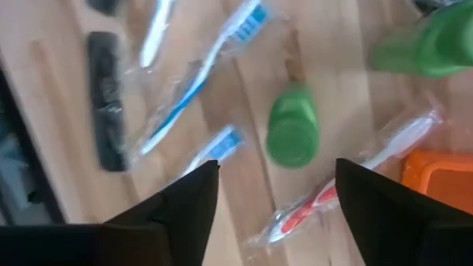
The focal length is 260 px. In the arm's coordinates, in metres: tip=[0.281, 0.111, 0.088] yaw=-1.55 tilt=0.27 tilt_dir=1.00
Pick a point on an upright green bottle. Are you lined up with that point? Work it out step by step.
Upright green bottle: at (292, 129)
Where the gripper would land: (281, 167)
Error right in the image ≈ 0.004 m
Error up in the image ≈ 0.017 m
Image right, in the arm's axes = (cos(yaw), sin(yaw)) = (cos(-1.55), sin(-1.55)) = (0.021, -1.000)
Image up, in the arm's axes = (-sin(yaw), cos(yaw)) = (1.000, 0.021)
Move = error right × image right + error up × image up = 0.004 × (0.021, -1.000) + 0.017 × (1.000, 0.021) = (0.017, -0.004) m
New position = tip + move = (0.281, 0.111) + (0.017, -0.004) = (0.298, 0.107) m
Distance to move = √(0.017² + (-0.004)²) = 0.017 m
Lined up (within 0.02 m)? 0.017 < 0.02, so yes
